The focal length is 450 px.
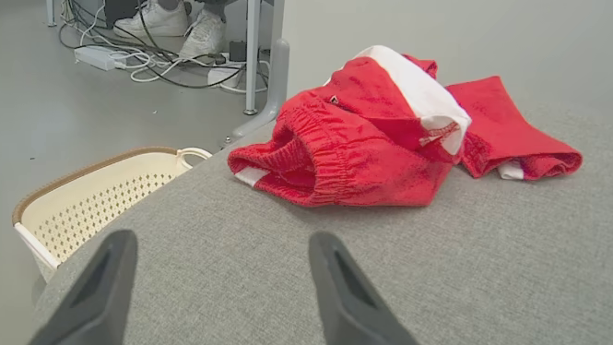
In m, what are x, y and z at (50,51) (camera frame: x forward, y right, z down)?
(1.552, -0.913, -0.441)

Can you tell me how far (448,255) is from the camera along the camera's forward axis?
0.258 meters

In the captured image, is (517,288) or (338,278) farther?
(517,288)

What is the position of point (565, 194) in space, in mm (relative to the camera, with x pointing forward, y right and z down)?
(313, 164, 15)

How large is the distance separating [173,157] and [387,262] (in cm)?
57.0

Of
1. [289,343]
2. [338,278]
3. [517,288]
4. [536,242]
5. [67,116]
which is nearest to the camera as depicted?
[338,278]

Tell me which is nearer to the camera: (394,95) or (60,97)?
(394,95)

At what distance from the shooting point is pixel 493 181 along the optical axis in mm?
323

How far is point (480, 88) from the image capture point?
14.25 inches

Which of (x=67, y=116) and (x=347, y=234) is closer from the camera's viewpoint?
(x=347, y=234)

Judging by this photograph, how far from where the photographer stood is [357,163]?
10.33 inches

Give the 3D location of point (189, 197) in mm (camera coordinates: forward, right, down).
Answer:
(307, -80, 17)

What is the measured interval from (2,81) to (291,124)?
1401 mm

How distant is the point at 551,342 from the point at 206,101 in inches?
45.75

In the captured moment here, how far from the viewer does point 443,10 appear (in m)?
0.812

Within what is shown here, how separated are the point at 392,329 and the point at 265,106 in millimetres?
1031

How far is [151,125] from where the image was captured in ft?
3.699

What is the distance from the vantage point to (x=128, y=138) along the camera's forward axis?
1.069 metres

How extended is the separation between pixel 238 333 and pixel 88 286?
0.470ft

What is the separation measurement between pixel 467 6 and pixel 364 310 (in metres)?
0.802

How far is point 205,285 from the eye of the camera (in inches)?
9.33

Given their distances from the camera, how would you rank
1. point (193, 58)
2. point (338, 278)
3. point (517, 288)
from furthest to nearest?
point (193, 58)
point (517, 288)
point (338, 278)

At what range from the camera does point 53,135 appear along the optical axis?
105.8 cm
